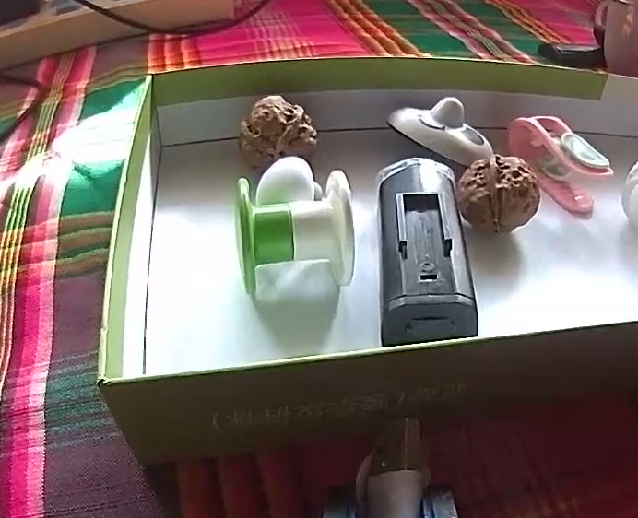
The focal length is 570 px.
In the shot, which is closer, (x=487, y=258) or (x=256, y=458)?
(x=256, y=458)

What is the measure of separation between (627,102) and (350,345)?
0.197m

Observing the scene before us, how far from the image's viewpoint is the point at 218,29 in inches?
13.65

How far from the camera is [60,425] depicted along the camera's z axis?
138mm

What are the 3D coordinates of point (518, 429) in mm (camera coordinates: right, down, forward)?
(52, 44, 138)

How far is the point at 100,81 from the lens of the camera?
0.963 feet

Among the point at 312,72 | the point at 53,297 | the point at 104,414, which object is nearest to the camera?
the point at 104,414

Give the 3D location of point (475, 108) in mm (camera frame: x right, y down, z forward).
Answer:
(67, -68, 240)

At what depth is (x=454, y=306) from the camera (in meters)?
0.142

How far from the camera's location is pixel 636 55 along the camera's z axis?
30.2cm

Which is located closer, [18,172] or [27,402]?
[27,402]

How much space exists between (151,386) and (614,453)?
119 mm

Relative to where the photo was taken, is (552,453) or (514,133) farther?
(514,133)

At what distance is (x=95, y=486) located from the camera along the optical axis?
0.412ft

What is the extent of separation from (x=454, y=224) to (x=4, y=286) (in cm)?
15.1

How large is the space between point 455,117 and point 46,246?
157mm

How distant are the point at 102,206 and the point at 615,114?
0.235 metres

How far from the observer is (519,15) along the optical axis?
41.6 centimetres

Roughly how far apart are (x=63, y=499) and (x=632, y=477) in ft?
0.488

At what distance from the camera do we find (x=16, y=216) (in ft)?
0.666

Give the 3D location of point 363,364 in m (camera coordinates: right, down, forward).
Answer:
(0.009, 0.021, 0.112)

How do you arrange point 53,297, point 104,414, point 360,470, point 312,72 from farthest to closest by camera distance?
point 312,72, point 53,297, point 104,414, point 360,470

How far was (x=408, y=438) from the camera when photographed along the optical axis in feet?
0.394
